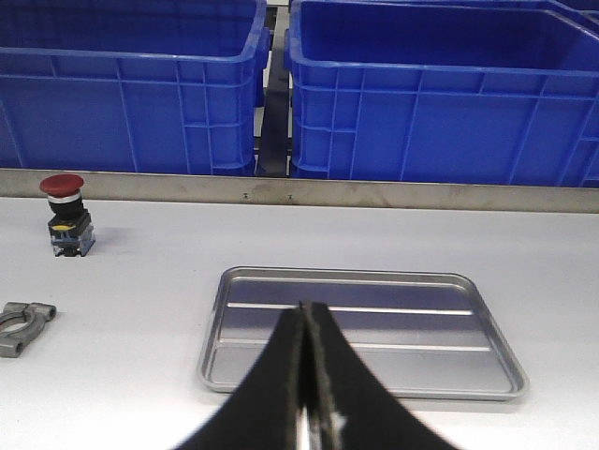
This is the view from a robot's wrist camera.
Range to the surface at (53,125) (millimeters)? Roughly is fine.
547 mm.
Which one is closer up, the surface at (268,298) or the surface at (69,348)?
The surface at (69,348).
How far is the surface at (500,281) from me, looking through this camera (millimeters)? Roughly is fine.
460 mm.
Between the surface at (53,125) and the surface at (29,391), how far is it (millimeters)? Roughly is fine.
335 mm.
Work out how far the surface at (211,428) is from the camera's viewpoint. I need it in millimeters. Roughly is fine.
67 mm.
